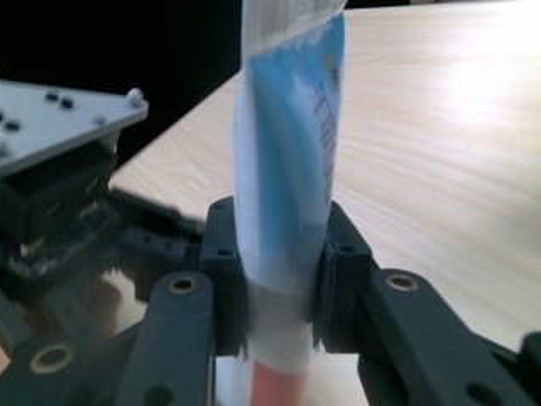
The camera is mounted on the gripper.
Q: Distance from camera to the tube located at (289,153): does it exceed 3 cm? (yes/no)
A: yes
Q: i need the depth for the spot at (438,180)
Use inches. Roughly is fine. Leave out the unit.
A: 11
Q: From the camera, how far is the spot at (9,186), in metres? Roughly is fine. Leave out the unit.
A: 0.11
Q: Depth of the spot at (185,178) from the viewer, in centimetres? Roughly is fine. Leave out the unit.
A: 44
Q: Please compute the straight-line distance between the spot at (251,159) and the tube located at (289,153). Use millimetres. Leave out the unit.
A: 7
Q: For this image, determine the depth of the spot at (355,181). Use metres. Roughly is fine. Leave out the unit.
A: 0.31
